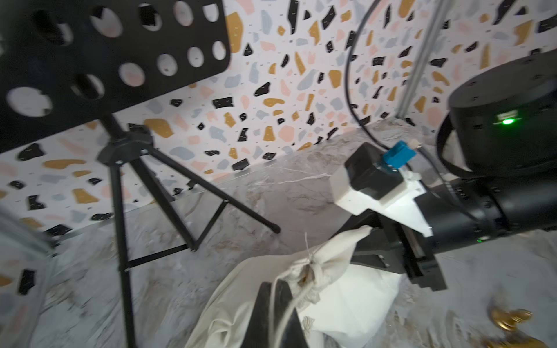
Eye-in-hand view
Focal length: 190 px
> The spot at pixel (314, 112) vs the drawstring @ (286, 313): how much deeper into the scene is the first, in meters? Digits only.
0.548
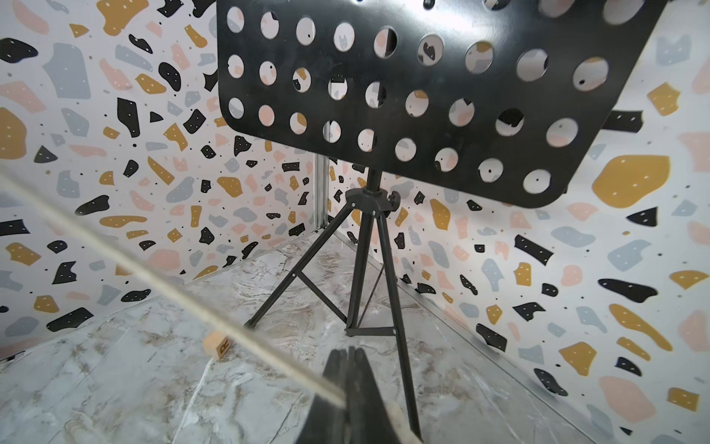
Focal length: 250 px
> The spot at pixel (122, 90) vs the spot at pixel (313, 32): how much deeper into the scene is the first, in meters? Digits only.
0.157
